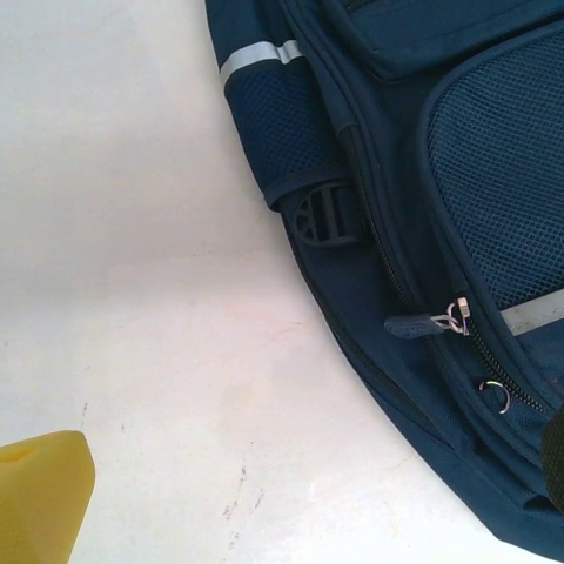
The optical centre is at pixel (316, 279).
To reach the black buckle, what x, y, z offset in cm should be added to the fingertip position? Axes are the camera's: x right, y down, z forward.

(0.5, -6.4, 13.8)

